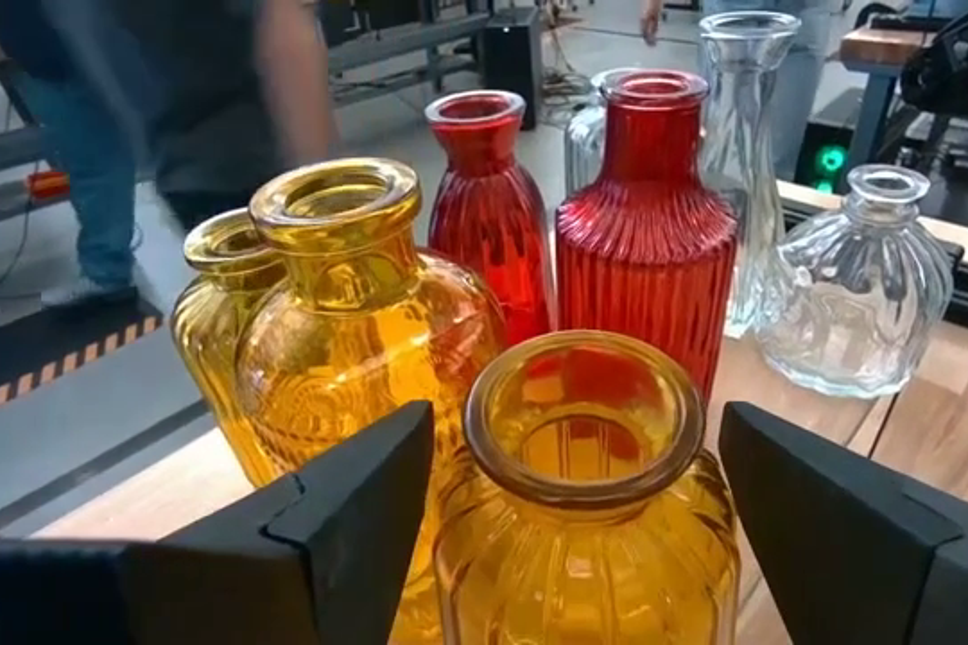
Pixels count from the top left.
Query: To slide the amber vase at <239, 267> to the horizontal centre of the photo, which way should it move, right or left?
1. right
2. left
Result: 1. right
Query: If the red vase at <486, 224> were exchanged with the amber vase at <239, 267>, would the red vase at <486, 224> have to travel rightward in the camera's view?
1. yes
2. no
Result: 2. no
